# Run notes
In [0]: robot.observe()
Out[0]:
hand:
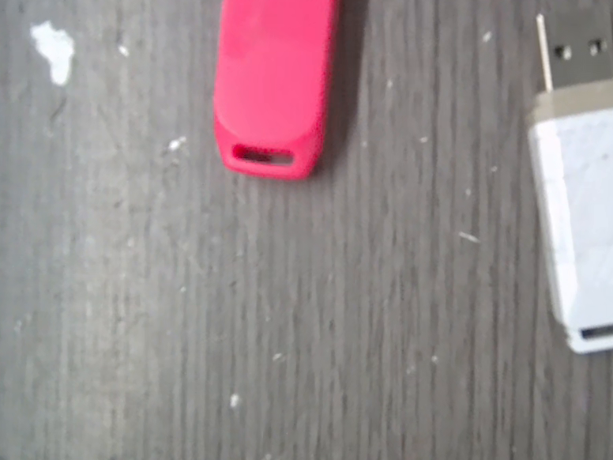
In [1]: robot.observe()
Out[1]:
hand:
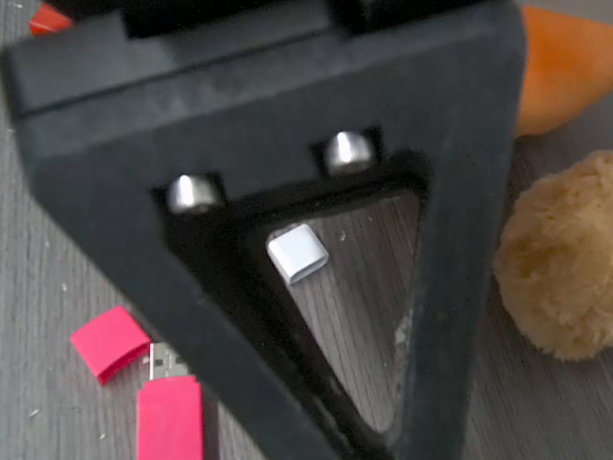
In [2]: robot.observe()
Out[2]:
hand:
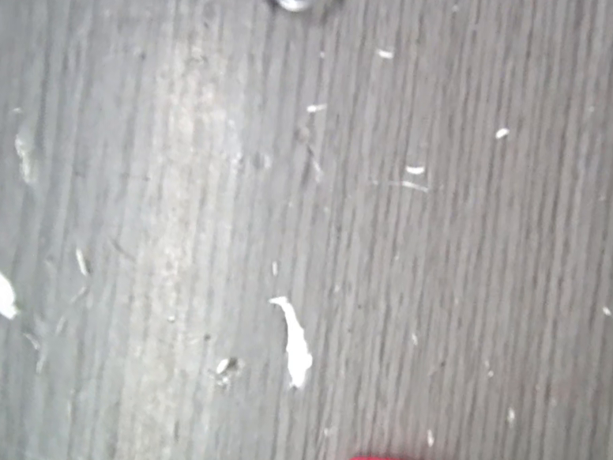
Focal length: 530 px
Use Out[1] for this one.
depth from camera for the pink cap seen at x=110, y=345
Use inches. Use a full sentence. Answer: The scene depth at the pink cap seen at x=110, y=345 is 7.1 in.
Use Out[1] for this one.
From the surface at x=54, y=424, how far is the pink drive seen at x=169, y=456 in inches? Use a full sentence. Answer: The 3D distance between the surface at x=54, y=424 and the pink drive seen at x=169, y=456 comes to 1.5 in.
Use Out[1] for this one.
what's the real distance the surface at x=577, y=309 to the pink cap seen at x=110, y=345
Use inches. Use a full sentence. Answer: As the crow flies, the surface at x=577, y=309 to the pink cap seen at x=110, y=345 is 5.7 in.
